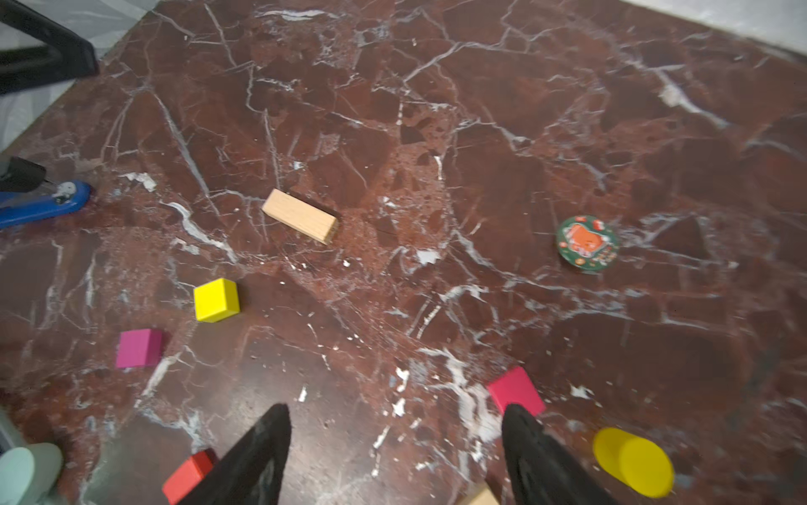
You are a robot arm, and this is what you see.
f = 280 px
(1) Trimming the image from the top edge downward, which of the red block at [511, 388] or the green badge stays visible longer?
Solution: The red block
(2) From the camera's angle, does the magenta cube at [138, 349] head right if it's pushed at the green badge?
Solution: Yes
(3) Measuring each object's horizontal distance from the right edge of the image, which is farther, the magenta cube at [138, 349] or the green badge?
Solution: The magenta cube
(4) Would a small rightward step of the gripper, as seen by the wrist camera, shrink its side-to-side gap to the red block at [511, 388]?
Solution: Yes
